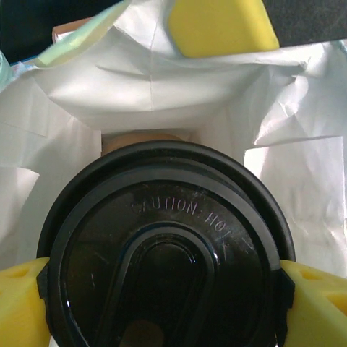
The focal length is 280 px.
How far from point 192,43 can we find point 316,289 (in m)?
0.082

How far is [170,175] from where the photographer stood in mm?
83

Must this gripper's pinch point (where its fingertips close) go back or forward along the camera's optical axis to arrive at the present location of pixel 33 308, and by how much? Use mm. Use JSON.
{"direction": "back", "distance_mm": 20}

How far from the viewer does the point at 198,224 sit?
8.5 cm

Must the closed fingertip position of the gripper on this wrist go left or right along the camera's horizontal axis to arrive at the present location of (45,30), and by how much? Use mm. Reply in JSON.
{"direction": "left", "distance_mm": 229}

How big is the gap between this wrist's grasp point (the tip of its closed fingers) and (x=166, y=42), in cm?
8.7

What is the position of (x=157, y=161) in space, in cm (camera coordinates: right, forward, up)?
(-0.5, 9.0, 0.4)

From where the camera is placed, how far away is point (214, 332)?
0.276 ft

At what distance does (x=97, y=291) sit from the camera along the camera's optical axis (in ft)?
0.271

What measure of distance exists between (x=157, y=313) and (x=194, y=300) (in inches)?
0.46

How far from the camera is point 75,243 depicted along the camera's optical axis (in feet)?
0.272

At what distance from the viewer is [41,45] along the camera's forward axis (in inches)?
20.28

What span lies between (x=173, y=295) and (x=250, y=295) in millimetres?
23

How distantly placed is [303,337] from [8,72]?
35.7 centimetres

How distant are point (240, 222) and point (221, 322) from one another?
30 millimetres

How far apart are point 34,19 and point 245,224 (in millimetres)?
545

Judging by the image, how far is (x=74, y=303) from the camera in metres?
0.081

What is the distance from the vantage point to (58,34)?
454mm

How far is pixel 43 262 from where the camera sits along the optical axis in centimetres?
8.4

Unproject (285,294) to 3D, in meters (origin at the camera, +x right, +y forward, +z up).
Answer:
(0.032, 0.081, -0.034)

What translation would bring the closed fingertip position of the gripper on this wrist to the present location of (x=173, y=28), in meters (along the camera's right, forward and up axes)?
(0.004, 0.005, 0.085)

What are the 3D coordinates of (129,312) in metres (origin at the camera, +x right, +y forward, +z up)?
(-0.013, 0.083, -0.041)
